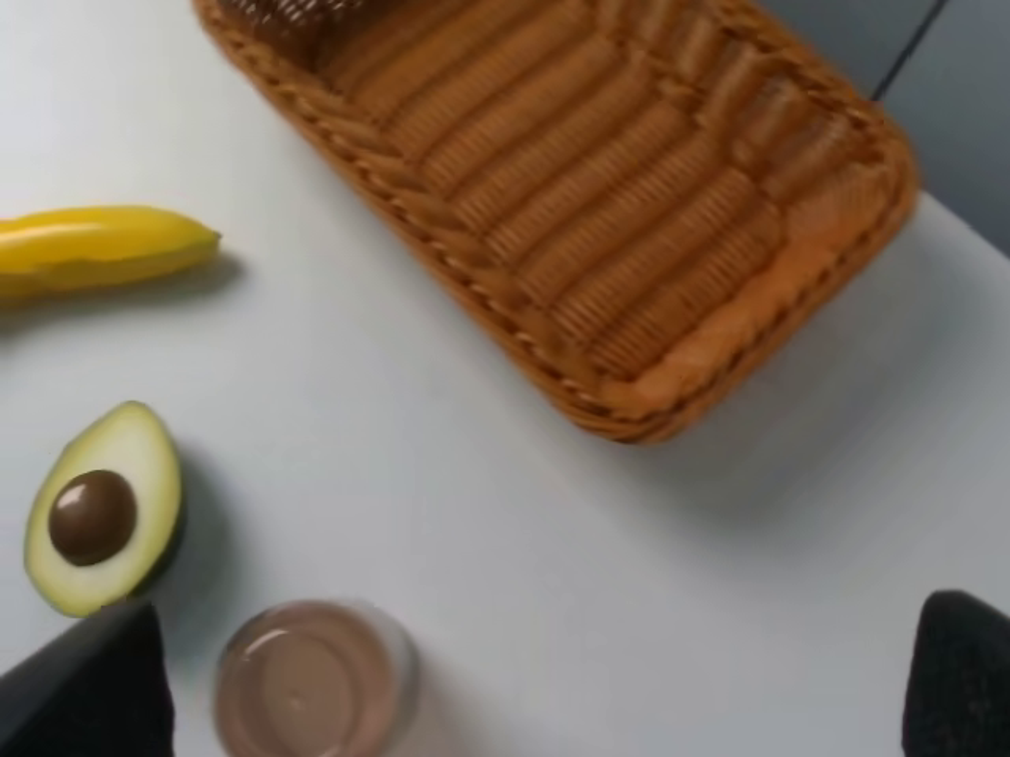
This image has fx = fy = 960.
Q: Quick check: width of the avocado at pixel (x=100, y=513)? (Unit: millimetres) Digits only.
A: 75
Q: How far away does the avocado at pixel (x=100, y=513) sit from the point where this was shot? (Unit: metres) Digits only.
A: 0.391
